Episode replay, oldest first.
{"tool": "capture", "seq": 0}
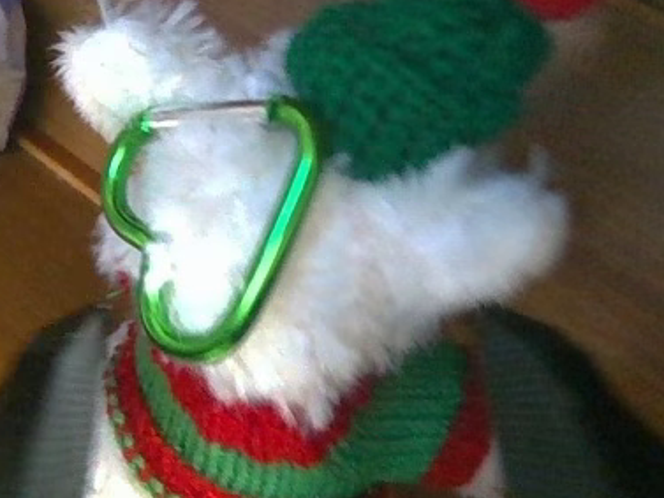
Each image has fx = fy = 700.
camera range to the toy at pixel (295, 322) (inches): 4.7
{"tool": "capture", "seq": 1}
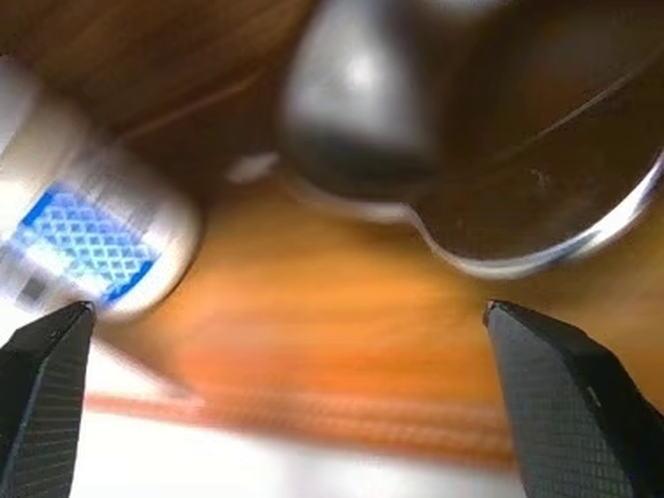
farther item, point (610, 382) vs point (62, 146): point (62, 146)
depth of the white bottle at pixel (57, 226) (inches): 10.5
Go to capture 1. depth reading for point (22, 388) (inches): 3.0
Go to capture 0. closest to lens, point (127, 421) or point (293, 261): point (293, 261)
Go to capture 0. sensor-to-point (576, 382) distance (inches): 3.7
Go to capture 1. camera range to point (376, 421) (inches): 7.2
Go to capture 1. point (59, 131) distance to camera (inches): 10.4
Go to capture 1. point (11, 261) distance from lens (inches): 10.7
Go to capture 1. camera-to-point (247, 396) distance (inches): 8.7
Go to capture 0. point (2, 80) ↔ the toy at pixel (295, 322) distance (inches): 9.2
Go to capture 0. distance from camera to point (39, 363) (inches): 3.4
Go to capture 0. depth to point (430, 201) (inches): 4.7
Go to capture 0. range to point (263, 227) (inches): 4.5
